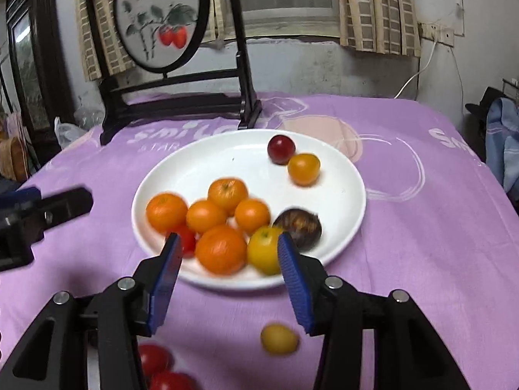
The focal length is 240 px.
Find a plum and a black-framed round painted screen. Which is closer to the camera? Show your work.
Plum: pixel (281, 149), depth ≈ 29.8 cm
Black-framed round painted screen: pixel (161, 4), depth ≈ 33.2 cm
Depths: 29.8 < 33.2
Closer: plum
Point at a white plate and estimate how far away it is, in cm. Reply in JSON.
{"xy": [342, 180], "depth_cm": 24.9}
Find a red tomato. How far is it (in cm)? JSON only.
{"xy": [188, 240], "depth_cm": 19.7}
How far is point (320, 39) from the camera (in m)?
0.802
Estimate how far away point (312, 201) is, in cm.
25.0
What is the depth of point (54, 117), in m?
1.158
